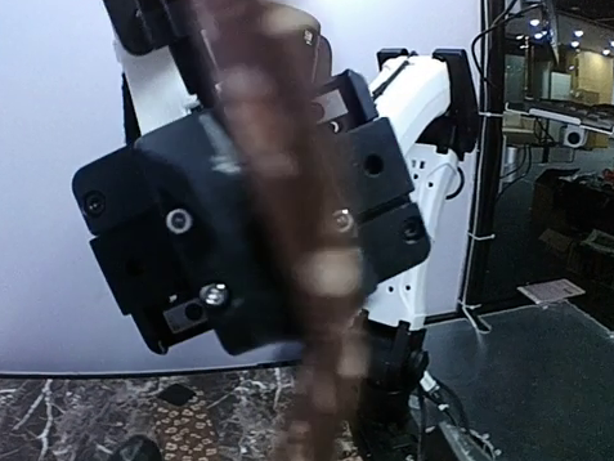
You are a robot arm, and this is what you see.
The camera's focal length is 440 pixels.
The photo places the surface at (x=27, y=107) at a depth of fifty-one centimetres.
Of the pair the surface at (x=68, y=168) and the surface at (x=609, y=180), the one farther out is the surface at (x=609, y=180).
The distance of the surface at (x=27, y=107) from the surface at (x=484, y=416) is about seventy-four centimetres.
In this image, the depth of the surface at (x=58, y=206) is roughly fifty-six centimetres.
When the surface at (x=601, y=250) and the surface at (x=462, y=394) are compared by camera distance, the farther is the surface at (x=601, y=250).
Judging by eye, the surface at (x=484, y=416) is fifty centimetres from the camera.
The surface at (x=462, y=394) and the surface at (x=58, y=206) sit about sixty-two centimetres from each other.
